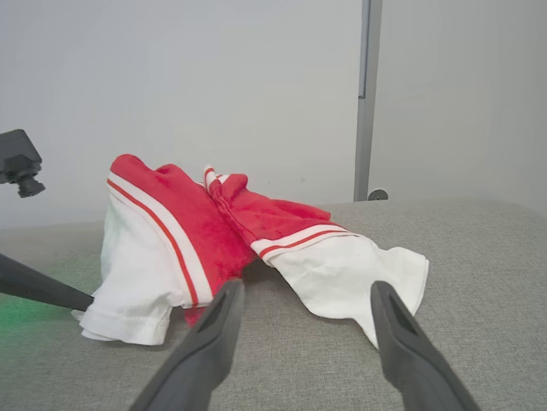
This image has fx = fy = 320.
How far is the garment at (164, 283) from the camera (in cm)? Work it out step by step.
True size ≈ 13.6 cm
Edges: (149, 344), (190, 179)
Size in the image = sqrt((190 - 149)^2 + (344 - 179)^2) = 170 px
Distance from the camera = focal length * true size / size in the image = 320 * 13.6 / 170 = 25.6 cm
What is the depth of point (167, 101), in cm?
52.9
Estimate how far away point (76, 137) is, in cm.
54.6
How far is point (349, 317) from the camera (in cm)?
25.1
